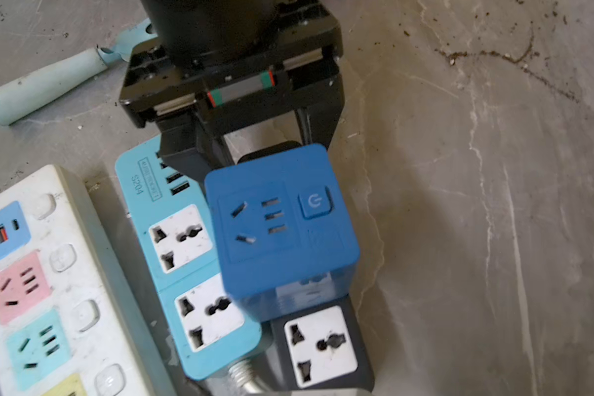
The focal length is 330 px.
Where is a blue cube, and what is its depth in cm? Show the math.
Pixel: (285, 237)
Opposite edges: (217, 252), (348, 214)
Size in pixels = √((348 - 217)² + (252 - 214)²) = 136 px
True size ≈ 5.8 cm
Depth = focal length × true size / size in pixels = 330 × 5.8 / 136 = 14.1 cm
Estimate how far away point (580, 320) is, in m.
0.208
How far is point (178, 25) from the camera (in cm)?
13.6
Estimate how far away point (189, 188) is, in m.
0.221
